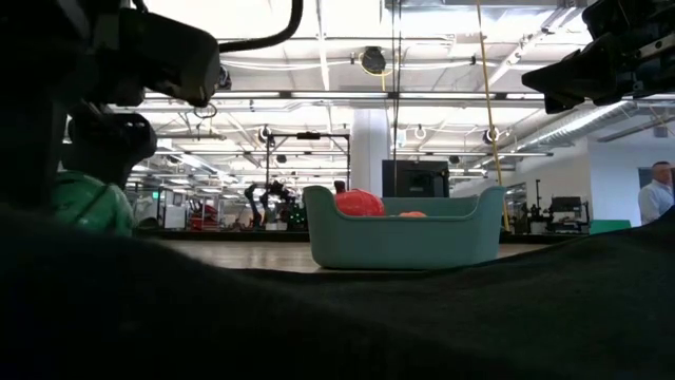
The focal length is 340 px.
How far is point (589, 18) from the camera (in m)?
0.39
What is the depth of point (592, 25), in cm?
39.1
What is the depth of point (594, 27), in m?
0.39
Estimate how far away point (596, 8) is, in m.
0.38
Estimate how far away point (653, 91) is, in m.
0.37
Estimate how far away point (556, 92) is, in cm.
37.6
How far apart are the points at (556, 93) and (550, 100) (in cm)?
9.3
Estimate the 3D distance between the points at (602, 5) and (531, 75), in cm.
10.8
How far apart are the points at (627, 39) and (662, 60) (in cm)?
5.4
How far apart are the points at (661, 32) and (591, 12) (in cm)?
9.5
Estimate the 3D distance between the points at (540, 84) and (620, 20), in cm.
10.1
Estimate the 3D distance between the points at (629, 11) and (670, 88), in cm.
9.0
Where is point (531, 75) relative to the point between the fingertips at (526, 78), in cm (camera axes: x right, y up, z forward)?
0.2, 0.2, -0.5
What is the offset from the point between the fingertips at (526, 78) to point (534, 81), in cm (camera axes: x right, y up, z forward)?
0.5, -0.5, -0.5
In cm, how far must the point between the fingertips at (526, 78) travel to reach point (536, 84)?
1.2
